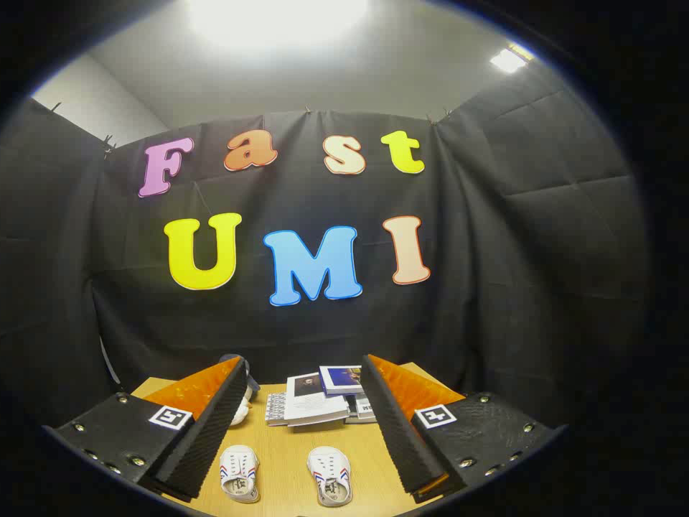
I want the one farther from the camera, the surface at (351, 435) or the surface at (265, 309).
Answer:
The surface at (265, 309)
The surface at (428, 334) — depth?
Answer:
Approximately 90.3 centimetres
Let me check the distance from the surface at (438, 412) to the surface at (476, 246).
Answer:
Approximately 90.0 centimetres
